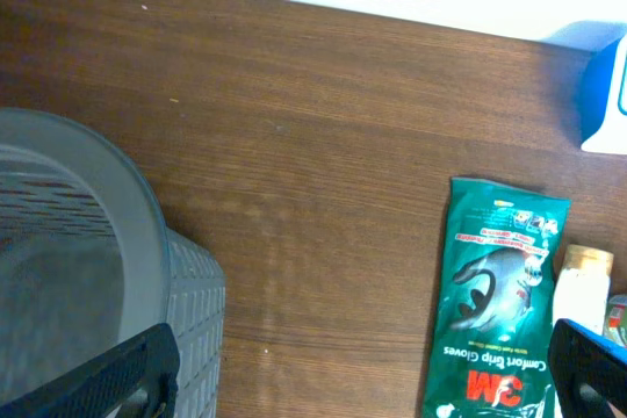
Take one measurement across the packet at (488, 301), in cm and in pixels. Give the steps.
True span ≈ 12.4 cm
Edge pixels: (441, 297), (550, 307)
Span in pixels = √((550 − 441)² + (307 − 297)²) = 109 px
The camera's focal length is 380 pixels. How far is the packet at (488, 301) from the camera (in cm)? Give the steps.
Depth = focal length × true span / span in pixels = 380 × 12.4 / 109 = 43.2 cm
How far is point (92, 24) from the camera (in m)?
0.455
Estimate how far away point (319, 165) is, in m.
0.451
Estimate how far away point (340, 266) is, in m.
0.434
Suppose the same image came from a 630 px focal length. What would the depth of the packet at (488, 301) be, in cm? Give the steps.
Depth = focal length × true span / span in pixels = 630 × 12.4 / 109 = 71.7 cm
